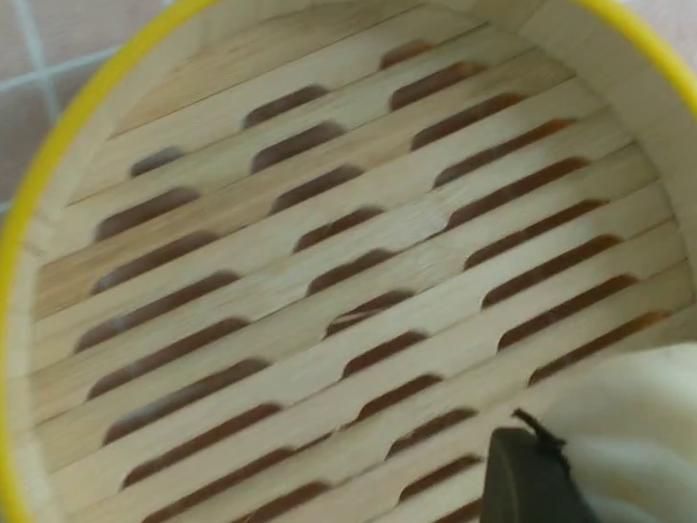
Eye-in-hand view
### The dumpling at 675,435 or the spot at pixel 288,384, which one's closer?
the dumpling at 675,435

### Who is nearer to the camera, the spot at pixel 693,460 or the spot at pixel 555,43?
the spot at pixel 693,460

### Work out how far the spot at pixel 19,95 is from the camera's viewpoint. I need it in inches. Write numbers in words.
eleven inches

### Tell me the distance from the viewpoint to the spot at pixel 562,144. I need it in inches. Write numbers in words.
eleven inches

### Distance, the dumpling at 675,435 to the spot at pixel 562,144 in inches? Write numbers in words.
seven inches

